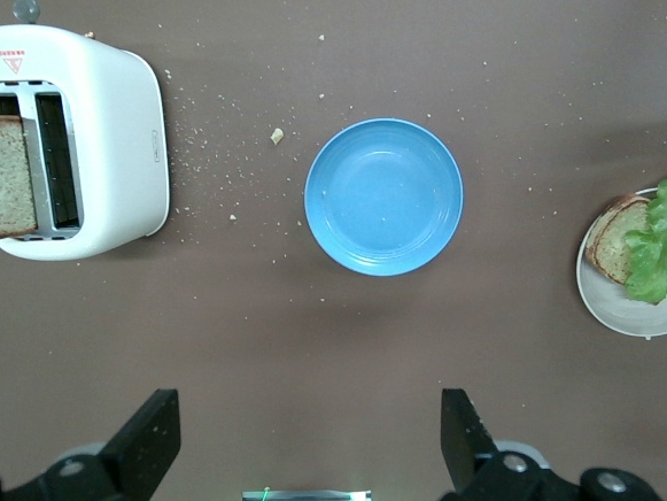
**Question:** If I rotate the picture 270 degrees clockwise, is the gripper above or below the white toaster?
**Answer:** above

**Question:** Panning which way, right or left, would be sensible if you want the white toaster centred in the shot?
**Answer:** left

